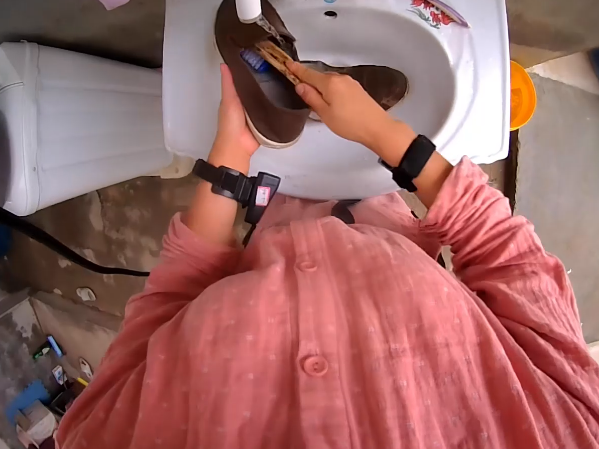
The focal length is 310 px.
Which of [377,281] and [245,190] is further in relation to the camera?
[245,190]

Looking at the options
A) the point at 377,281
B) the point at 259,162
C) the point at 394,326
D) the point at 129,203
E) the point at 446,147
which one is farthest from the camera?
the point at 129,203

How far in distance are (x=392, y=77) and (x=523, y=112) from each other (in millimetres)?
788

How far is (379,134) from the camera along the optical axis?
1.023 feet

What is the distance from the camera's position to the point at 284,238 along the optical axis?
303 millimetres

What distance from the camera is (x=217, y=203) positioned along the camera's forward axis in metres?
0.365

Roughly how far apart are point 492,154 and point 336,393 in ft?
1.503

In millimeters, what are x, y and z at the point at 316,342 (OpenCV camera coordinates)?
(10, 77, 191)

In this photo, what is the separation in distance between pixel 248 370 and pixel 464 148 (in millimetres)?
452

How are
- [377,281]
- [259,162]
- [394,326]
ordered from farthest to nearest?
[259,162] → [377,281] → [394,326]

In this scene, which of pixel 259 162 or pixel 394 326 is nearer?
pixel 394 326

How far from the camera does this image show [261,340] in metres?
0.198

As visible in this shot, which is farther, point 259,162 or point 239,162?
point 259,162

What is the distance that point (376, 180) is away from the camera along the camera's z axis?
50.5 centimetres

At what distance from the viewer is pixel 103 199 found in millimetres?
1442

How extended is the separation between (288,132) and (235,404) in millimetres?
304

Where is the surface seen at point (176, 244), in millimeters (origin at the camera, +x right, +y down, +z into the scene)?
(-147, 25, 347)

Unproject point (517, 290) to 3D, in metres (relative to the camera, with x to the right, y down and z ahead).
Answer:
(0.191, 0.062, 0.219)

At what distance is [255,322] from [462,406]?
14.6 centimetres

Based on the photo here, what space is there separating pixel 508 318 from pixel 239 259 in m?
0.309

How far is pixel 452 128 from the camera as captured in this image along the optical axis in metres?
0.435

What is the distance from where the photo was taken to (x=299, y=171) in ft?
1.662

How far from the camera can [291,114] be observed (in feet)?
1.144
